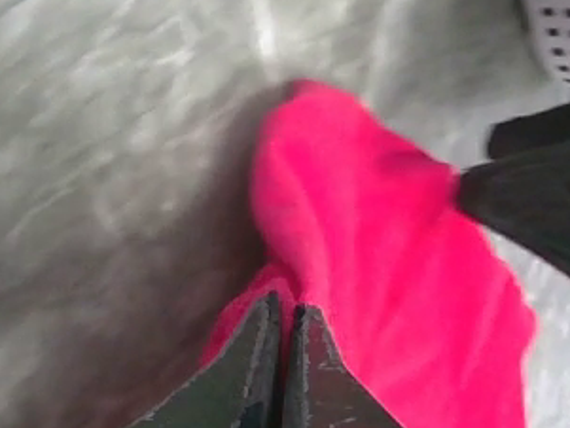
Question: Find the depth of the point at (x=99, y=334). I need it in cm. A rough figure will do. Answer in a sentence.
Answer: From the viewpoint of this photo, the point at (x=99, y=334) is 19 cm away.

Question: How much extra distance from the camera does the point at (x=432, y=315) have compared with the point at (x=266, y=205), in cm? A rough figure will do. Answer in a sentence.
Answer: From the camera, the point at (x=432, y=315) is more distant than the point at (x=266, y=205) by 7 cm.

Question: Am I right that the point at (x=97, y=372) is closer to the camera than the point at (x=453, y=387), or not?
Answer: Yes.

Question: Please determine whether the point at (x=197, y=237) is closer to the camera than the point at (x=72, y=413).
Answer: No.

